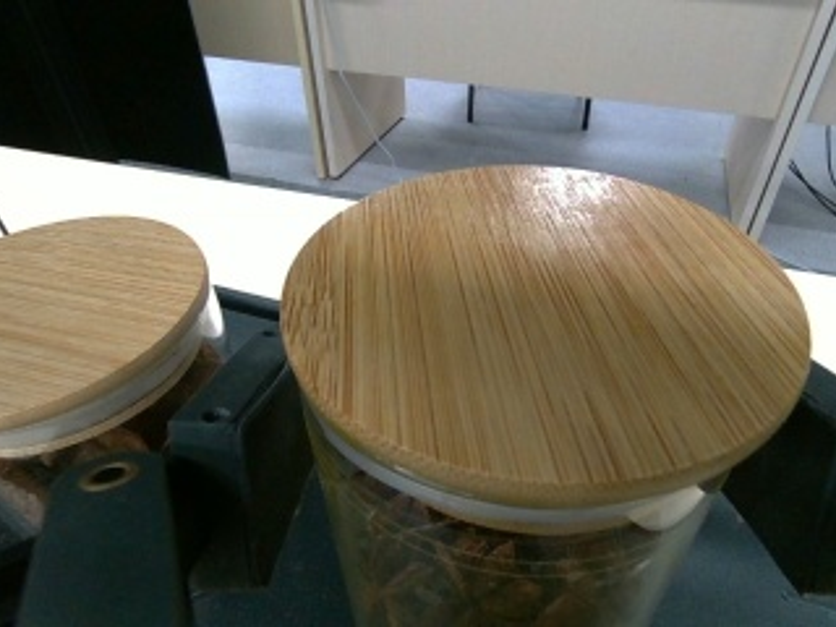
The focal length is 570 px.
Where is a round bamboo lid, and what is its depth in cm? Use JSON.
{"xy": [48, 320], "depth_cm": 11.6}
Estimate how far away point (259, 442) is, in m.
0.069
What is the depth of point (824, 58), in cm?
117.7
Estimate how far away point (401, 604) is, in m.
0.071
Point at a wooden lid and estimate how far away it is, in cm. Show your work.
Position in the image: (544, 330)
Endpoints: (286, 337), (808, 337)
Apparent size = 808 - 286 = 522 px
True size ~ 5.2 cm
Distance = focal length * true size / apparent size = 570 * 5.2 / 522 = 5.7 cm
